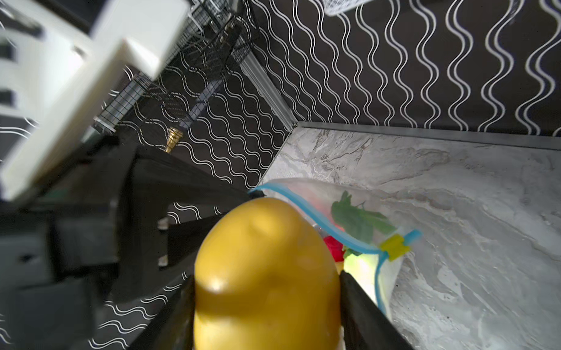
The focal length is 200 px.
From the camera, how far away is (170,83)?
0.477 m

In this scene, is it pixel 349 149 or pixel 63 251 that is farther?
pixel 349 149

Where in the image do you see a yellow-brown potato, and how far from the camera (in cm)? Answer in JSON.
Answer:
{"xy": [263, 261], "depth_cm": 7.6}

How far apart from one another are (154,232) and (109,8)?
0.083m

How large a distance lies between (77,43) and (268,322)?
0.108 metres

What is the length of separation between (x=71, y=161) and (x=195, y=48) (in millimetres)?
514

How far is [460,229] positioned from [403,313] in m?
0.141

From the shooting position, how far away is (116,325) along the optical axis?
0.513 m

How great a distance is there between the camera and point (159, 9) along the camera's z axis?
0.227 ft

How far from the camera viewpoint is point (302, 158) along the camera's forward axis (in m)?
0.586

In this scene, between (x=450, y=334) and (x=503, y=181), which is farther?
(x=503, y=181)

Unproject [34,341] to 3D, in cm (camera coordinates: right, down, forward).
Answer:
(-7.5, 4.8, 5.8)

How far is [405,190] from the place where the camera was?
389 mm

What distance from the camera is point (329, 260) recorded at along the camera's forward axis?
90 millimetres

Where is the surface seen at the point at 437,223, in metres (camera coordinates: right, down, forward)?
(0.244, 0.070, 0.339)

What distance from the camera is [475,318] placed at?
26.9cm

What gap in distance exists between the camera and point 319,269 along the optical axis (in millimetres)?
83

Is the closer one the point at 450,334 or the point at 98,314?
the point at 98,314
